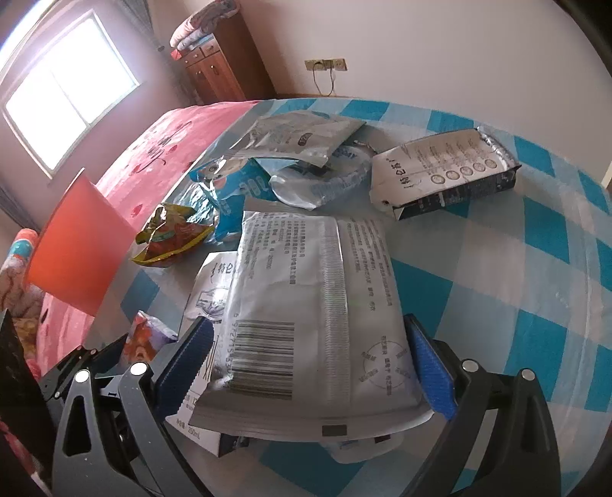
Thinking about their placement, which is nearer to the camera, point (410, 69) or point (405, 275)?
point (405, 275)

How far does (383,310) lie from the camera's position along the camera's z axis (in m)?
0.10

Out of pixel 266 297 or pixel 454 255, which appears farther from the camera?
pixel 454 255

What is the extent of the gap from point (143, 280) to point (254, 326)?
20.2 cm

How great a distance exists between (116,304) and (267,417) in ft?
0.84

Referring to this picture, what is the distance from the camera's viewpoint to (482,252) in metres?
0.14

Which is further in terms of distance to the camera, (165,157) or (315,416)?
(165,157)

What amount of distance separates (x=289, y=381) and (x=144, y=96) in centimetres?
291.9

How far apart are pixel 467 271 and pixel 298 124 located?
0.582 ft

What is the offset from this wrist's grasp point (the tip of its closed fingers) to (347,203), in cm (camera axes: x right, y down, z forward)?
(3.2, -7.8, 6.1)

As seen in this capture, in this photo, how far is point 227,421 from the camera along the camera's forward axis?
68 mm

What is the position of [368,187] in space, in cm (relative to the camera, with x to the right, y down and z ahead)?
(5.2, -5.7, 19.2)

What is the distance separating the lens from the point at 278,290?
0.338ft

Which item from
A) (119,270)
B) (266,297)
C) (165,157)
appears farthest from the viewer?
(165,157)

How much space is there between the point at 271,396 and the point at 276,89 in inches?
87.43

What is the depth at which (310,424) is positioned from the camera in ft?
0.23

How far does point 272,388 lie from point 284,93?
2.16m

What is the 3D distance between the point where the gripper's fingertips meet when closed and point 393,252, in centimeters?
7.5

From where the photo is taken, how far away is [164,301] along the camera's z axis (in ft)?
0.63

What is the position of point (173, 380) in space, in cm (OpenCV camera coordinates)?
(-4.8, 4.6, 6.6)

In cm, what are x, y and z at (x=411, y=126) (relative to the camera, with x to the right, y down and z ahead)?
(11.8, -14.4, 22.2)

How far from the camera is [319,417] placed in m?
0.07

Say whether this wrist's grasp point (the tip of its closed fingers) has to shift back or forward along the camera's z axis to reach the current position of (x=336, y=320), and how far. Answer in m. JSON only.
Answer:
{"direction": "back", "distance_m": 0.035}

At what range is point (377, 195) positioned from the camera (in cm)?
16.4

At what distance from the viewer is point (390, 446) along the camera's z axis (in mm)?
97

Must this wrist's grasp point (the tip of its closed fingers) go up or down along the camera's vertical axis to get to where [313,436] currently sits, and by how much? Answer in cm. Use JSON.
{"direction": "down", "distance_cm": 2.9}

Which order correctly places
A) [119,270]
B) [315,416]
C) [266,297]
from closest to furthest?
1. [315,416]
2. [266,297]
3. [119,270]
